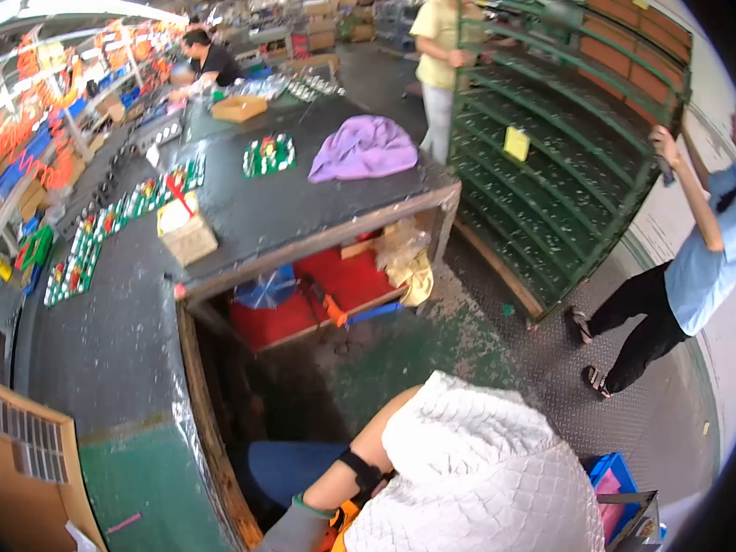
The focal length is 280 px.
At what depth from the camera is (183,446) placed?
0.360m

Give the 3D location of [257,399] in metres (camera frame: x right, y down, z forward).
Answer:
(-0.432, 0.503, 1.000)

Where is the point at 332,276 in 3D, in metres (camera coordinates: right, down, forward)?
(-0.135, 0.003, 1.071)

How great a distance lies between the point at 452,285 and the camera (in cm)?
142.6

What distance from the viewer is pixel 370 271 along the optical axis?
1.055 m

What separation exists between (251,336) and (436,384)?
2.581 ft

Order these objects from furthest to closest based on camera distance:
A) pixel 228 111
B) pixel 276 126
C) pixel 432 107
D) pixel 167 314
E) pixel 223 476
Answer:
1. pixel 432 107
2. pixel 228 111
3. pixel 276 126
4. pixel 167 314
5. pixel 223 476

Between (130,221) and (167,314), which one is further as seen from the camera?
(130,221)

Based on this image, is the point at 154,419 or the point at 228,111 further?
the point at 228,111

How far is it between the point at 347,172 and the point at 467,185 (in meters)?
0.859

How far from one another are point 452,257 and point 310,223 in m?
1.108

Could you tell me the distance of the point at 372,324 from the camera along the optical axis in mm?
1274

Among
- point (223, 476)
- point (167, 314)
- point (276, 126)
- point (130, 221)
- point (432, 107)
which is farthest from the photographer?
point (432, 107)

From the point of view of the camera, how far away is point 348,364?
3.923 ft

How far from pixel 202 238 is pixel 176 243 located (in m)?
0.063

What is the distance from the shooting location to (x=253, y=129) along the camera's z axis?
923 millimetres

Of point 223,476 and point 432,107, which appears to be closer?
point 223,476

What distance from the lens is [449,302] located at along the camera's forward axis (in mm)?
1370

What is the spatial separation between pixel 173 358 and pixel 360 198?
1.818ft

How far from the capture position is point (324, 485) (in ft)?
0.927

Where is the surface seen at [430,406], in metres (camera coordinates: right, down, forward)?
(0.068, 0.135, 0.267)

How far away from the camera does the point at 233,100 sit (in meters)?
1.059

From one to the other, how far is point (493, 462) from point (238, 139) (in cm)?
111.4
